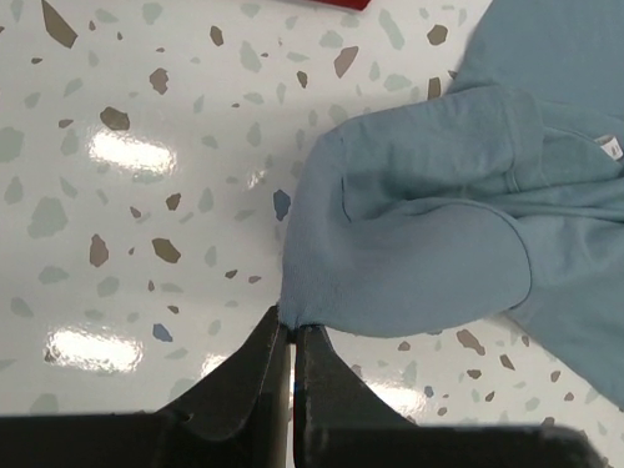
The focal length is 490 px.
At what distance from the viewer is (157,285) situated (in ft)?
1.075

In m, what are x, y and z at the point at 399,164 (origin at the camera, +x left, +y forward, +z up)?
(-0.060, 0.329, 0.047)

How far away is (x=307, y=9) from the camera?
0.351 metres

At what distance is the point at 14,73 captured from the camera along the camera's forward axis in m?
0.305

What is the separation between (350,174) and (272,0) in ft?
0.450

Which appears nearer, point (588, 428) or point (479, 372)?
point (479, 372)

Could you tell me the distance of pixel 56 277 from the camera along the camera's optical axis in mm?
312

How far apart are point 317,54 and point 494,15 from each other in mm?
155

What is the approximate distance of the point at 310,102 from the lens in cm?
35.2

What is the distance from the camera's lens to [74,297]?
0.315 metres

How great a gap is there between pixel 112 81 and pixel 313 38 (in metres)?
0.142

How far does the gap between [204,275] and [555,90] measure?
12.74 inches

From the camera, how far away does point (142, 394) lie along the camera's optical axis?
1.070 ft

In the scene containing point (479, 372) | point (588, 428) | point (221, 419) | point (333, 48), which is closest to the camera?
point (221, 419)

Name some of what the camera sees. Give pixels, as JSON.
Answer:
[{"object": "cloth", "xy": [438, 232]}]

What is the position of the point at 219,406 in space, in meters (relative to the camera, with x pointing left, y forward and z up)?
(0.015, 0.077, -0.027)

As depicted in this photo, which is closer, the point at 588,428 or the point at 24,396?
the point at 24,396

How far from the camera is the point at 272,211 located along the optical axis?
1.136 ft
